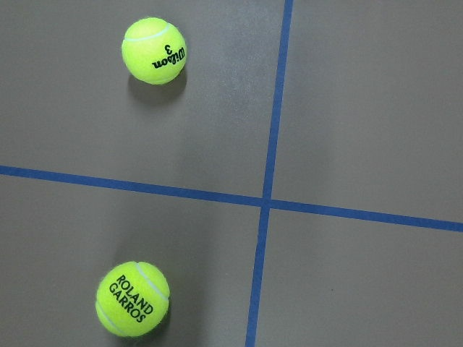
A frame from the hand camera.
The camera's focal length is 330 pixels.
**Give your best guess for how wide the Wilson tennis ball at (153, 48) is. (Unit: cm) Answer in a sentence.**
The breadth of the Wilson tennis ball at (153, 48) is about 6.7 cm.

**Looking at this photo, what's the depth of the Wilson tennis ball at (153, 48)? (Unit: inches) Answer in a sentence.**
In this image, the depth of the Wilson tennis ball at (153, 48) is roughly 13.3 in.

